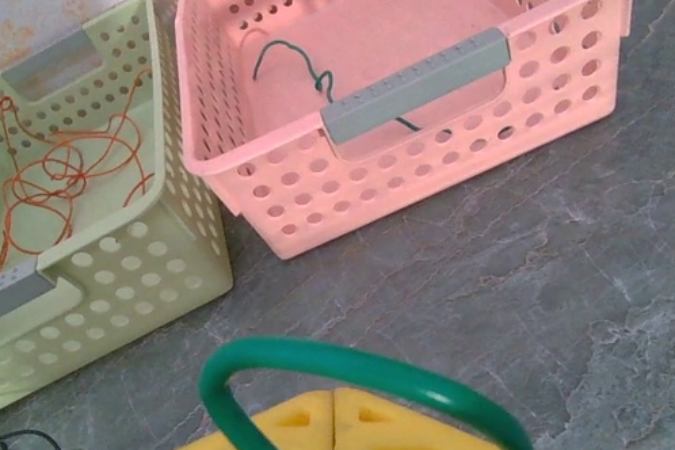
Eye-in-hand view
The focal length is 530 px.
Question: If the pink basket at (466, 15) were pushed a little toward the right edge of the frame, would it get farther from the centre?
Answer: Yes.

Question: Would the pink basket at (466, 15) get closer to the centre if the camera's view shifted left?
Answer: No.

